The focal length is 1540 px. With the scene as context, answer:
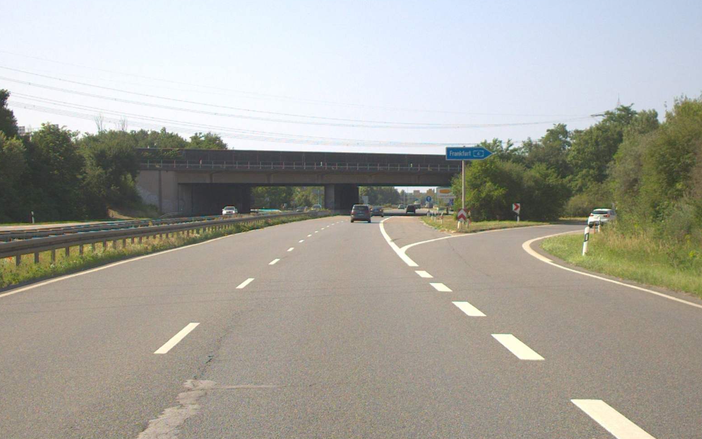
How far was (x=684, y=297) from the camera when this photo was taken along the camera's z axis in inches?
1089

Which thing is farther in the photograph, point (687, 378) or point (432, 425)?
point (687, 378)

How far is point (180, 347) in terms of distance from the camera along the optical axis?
16276 mm

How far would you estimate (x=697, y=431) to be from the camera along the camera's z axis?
10.7m

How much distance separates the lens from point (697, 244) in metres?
46.8

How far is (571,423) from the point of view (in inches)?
441

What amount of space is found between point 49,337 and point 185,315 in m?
3.57

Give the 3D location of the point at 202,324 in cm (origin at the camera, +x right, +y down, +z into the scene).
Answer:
(-183, 129, 1903)

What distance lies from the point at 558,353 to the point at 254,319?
5108mm

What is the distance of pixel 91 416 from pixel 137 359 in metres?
3.98

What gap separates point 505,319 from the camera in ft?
68.8

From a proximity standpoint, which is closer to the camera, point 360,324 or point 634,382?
point 634,382

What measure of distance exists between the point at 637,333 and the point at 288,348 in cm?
522

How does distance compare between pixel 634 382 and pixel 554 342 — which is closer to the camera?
pixel 634 382

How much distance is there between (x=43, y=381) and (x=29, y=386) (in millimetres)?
430

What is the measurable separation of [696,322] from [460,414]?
1065 centimetres

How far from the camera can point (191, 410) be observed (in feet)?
37.9

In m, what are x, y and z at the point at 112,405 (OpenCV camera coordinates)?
(-1.80, 1.39, 11.60)

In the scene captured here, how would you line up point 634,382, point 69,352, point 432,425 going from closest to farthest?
point 432,425
point 634,382
point 69,352

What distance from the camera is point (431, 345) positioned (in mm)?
17164

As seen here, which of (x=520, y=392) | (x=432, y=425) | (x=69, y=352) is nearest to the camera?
(x=432, y=425)

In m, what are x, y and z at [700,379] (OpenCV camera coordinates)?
(3.21, 1.46, 14.16)

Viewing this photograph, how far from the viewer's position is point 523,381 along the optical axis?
13723 mm
